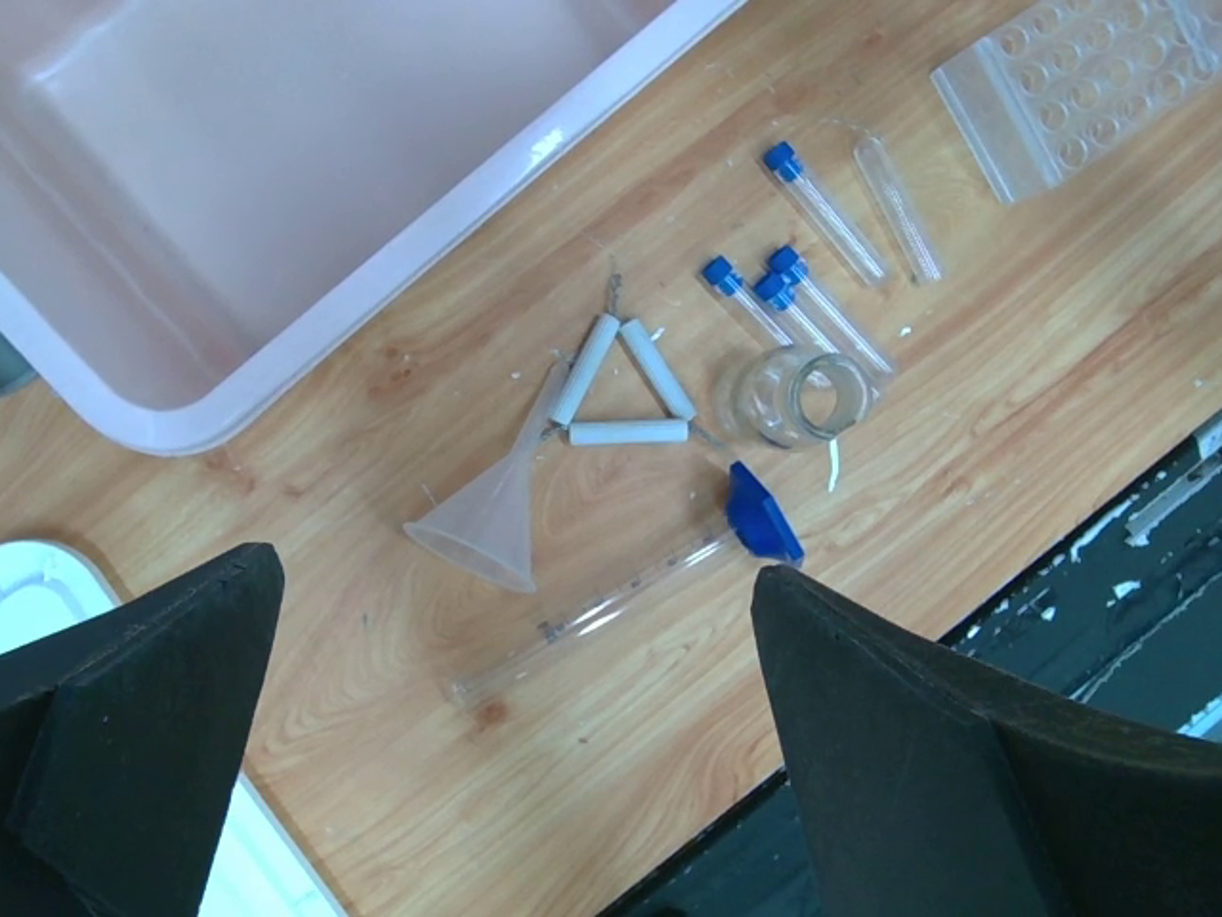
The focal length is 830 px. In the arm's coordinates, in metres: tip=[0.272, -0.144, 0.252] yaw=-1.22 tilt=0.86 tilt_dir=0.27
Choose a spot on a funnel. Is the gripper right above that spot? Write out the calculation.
Funnel: pixel (470, 530)
Going straight down, the gripper lands at: (475, 501)
Offset right in the image ≈ -0.002 m
Offset up in the image ≈ -0.012 m
Image right, in the arm's axes = (cos(yaw), sin(yaw)) = (cos(-1.22), sin(-1.22)) = (0.344, -0.939)
Image up, in the arm's axes = (-sin(yaw), cos(yaw)) = (0.939, 0.344)
Move = offset right × image right + offset up × image up = -0.002 × (0.344, -0.939) + (-0.012) × (0.939, 0.344) = (-0.012, -0.002) m
Target = tip + move = (0.272, -0.144) + (-0.012, -0.002) = (0.260, -0.146) m
Distance to move = √((-0.012)² + (-0.002)²) = 0.012 m
Lined up (within 0.02 m)? 0.012 < 0.02, so yes
